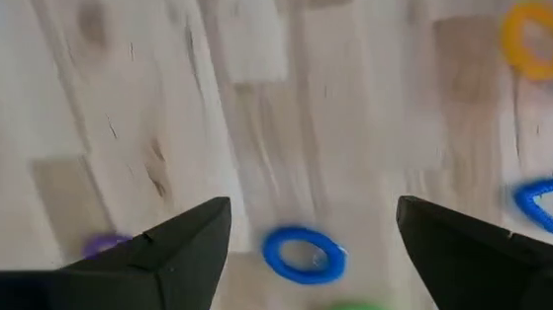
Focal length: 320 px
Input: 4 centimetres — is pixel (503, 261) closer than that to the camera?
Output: Nope.
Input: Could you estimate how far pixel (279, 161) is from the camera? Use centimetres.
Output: 22.0 centimetres.
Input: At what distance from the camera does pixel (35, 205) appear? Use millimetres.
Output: 217 millimetres.
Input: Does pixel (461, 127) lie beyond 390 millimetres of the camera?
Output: Nope.
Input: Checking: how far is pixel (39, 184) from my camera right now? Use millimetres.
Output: 215 millimetres.
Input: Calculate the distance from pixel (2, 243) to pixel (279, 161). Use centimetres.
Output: 19.6 centimetres.
